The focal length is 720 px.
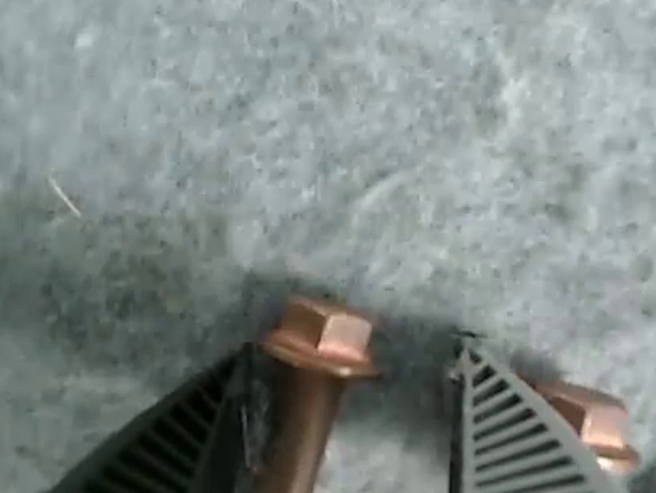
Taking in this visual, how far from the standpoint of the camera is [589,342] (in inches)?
4.53

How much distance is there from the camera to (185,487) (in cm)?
9.5

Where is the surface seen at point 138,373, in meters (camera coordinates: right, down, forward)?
(-0.029, 0.019, 0.109)

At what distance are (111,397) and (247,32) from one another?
2.34 inches

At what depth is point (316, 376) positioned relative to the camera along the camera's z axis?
0.105 metres

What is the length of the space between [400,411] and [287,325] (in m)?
0.023

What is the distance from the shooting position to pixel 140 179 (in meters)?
0.110

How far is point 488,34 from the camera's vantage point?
11.4cm

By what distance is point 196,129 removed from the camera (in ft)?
0.363

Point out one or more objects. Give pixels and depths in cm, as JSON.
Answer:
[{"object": "copper bolt", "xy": [292, 445], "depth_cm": 10.5}]

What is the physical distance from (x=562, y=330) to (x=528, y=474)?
0.102 feet

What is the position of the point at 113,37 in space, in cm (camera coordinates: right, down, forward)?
(-3.3, -3.2, 11.0)

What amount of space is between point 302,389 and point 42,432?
41 mm

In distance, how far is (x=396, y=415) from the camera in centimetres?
11.3

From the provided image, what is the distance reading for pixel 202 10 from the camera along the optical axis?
4.36 inches
